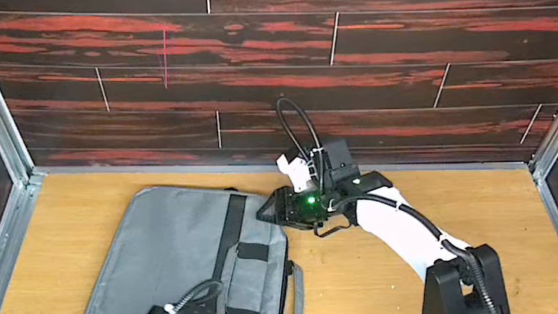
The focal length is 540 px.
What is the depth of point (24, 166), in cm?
123.1
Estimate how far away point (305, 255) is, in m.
1.09
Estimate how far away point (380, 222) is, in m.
0.75
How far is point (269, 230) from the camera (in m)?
1.03
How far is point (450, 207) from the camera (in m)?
1.15
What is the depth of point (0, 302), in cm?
102.2
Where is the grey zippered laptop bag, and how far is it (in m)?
(144, 243), 1.032 m
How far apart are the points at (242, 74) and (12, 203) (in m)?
0.61
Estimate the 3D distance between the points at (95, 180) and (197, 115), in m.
0.29
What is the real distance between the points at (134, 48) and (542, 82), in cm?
80.7
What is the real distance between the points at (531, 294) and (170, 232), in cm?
69.0
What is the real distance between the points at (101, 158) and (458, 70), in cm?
78.9
